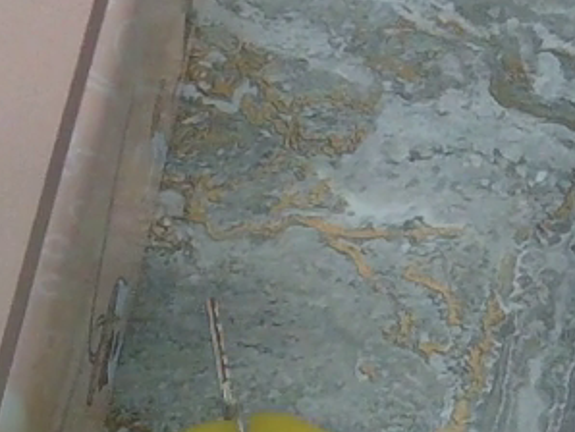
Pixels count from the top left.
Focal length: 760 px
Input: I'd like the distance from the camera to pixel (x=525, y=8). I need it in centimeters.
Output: It's 17.4 cm away.
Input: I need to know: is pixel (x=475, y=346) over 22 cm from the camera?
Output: nope
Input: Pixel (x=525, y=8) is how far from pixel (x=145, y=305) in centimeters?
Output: It comes to 10.9 cm.
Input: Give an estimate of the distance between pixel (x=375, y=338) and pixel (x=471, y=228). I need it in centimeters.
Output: It comes to 3.2 cm.
